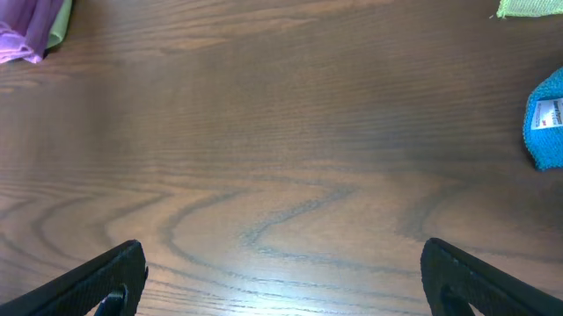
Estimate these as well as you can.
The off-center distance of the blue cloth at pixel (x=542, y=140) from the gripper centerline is 18.9 cm to the right.
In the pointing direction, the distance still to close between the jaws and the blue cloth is 12.0 cm.
